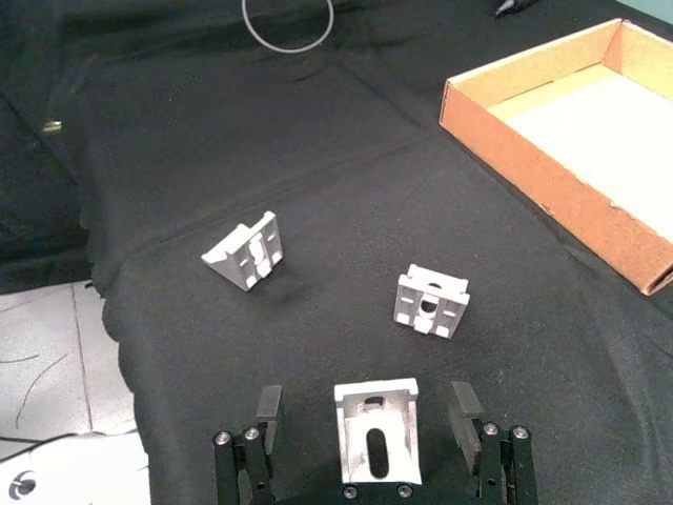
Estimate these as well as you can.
Q1. Depth of pixel (165, 234) from the viewer? Roughly is fine.
A1. About 0.28 m from the camera.

Q2. How far into the scene is pixel (393, 337), counting from the camera? Roughly is fine.
A2. That's 0.23 m.

Q3. How far is the box wall at pixel (547, 205) from where the picture was taken? Roughly is fine.
A3. It's about 0.28 m away.

